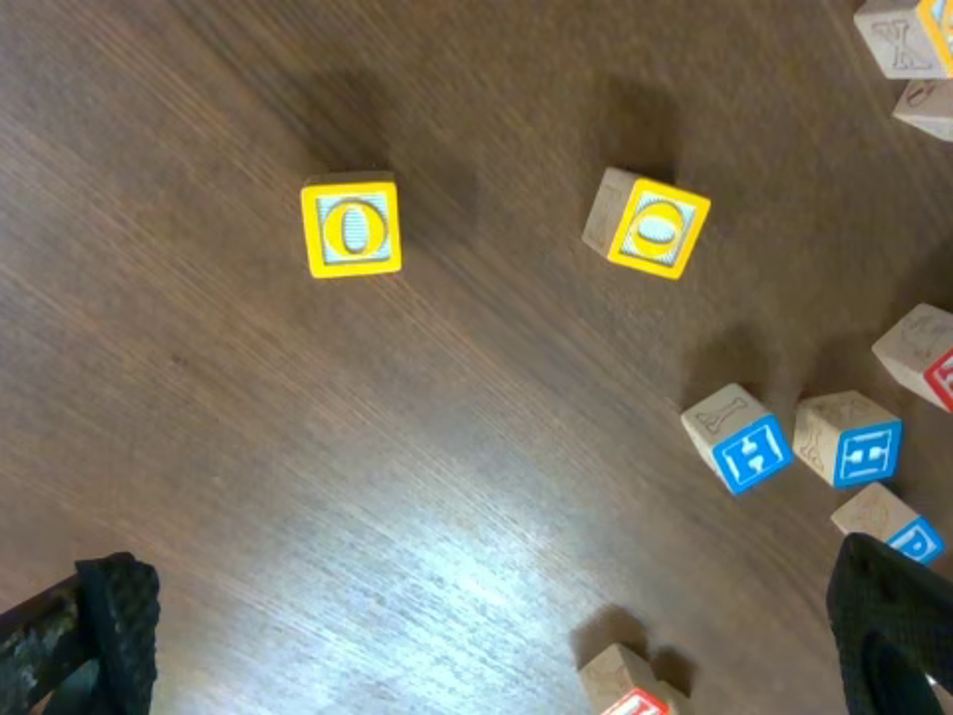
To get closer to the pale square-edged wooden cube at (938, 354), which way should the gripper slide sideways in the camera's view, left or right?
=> right
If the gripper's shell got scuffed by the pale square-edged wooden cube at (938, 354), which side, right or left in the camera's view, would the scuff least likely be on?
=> left
